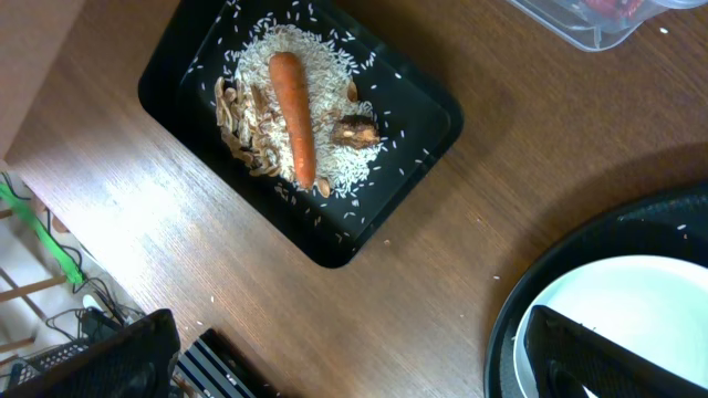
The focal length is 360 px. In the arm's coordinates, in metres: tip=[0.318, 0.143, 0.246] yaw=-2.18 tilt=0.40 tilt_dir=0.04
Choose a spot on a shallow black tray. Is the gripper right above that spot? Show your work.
Shallow black tray: pixel (188, 61)
Where the gripper would land: (420, 200)
Gap right in the image ≈ -0.241 m
Gap up in the image ≈ 0.136 m
Image right, in the arm's axes = (cos(yaw), sin(yaw)) = (cos(-2.18), sin(-2.18)) = (-0.572, -0.820)
Image up, in the arm's axes = (-sin(yaw), cos(yaw)) = (0.820, -0.572)
Move = gap right × image right + gap up × image up = -0.241 × (-0.572, -0.820) + 0.136 × (0.820, -0.572) = (0.249, 0.120) m
Goal = tip + move = (0.318, 0.143) + (0.249, 0.120) = (0.567, 0.263) m
Length of the move = √(0.249² + 0.120²) = 0.276 m
Lined up (within 0.02 m)? 0.276 ≥ 0.02, so no
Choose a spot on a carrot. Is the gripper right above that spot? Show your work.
Carrot: pixel (285, 70)
Where the gripper would land: (420, 200)
Gap right in the image ≈ -0.120 m
Gap up in the image ≈ 0.115 m
Image right, in the arm's axes = (cos(yaw), sin(yaw)) = (cos(-2.18), sin(-2.18)) = (-0.572, -0.820)
Image up, in the arm's axes = (-sin(yaw), cos(yaw)) = (0.820, -0.572)
Move = gap right × image right + gap up × image up = -0.120 × (-0.572, -0.820) + 0.115 × (0.820, -0.572) = (0.163, 0.033) m
Goal = tip + move = (0.318, 0.143) + (0.163, 0.033) = (0.481, 0.176) m
Length of the move = √(0.163² + 0.033²) = 0.166 m
Lined up (within 0.02 m)? 0.166 ≥ 0.02, so no
